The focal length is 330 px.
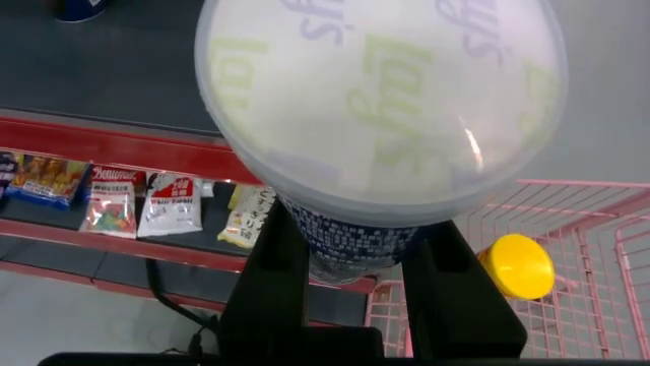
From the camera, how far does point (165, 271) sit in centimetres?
109.6

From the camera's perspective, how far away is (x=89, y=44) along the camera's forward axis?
0.369 m

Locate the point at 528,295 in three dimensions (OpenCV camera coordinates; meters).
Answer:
(0.208, 0.111, 0.332)

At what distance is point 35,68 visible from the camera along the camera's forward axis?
35.2 centimetres

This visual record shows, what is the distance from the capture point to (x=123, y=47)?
1.190 feet

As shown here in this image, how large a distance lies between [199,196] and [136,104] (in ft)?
1.374

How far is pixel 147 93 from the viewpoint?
323mm

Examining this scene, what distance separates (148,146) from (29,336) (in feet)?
4.058

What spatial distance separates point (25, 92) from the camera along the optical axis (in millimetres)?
334

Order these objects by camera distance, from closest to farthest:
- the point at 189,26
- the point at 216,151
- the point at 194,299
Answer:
1. the point at 216,151
2. the point at 189,26
3. the point at 194,299

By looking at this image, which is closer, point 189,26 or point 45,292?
point 189,26

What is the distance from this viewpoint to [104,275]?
3.640ft

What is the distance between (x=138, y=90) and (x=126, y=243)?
20.31 inches

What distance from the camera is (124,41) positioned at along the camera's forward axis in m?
0.368

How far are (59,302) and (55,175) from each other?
630 mm

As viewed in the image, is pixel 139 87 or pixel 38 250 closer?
pixel 139 87

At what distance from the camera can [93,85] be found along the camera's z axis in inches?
13.13

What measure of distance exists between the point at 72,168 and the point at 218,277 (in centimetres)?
52.0

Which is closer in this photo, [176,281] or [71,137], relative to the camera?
[71,137]

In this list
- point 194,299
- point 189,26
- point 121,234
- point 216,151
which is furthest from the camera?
point 194,299

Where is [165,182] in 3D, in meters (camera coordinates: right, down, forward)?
(-0.342, -0.005, 0.718)

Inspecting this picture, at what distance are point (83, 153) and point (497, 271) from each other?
0.435m

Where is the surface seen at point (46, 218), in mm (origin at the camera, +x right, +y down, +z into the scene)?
(-614, 74, 734)
